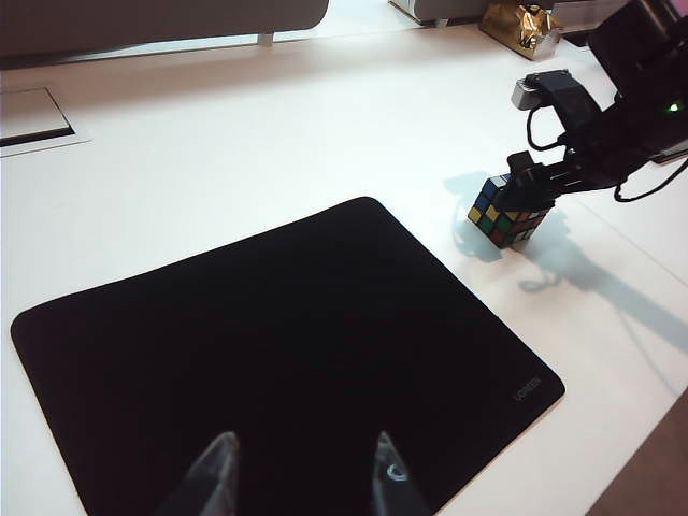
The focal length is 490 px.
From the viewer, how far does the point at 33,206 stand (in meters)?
0.441

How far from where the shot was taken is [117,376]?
1.159 feet

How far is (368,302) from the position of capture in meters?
0.454

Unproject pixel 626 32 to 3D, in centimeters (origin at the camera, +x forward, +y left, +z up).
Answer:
(38.0, -21.2, 17.6)

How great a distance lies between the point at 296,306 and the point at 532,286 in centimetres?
26.3

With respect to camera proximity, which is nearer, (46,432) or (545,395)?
(46,432)

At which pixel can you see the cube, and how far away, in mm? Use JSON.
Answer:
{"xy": [503, 217], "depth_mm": 539}

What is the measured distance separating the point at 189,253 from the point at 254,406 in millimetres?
162

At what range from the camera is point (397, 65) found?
0.820 metres

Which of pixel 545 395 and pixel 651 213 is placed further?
pixel 651 213

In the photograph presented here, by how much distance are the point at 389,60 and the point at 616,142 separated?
492 mm

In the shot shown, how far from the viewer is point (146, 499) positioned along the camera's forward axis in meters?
0.306

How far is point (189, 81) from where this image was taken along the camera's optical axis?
2.096 feet

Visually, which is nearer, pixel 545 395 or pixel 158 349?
pixel 158 349

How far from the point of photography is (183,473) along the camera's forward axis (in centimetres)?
32.1

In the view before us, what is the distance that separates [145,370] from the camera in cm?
36.1

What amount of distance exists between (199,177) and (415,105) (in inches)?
14.57

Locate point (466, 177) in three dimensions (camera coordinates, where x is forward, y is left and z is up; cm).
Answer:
(63.9, -14.8, 10.7)
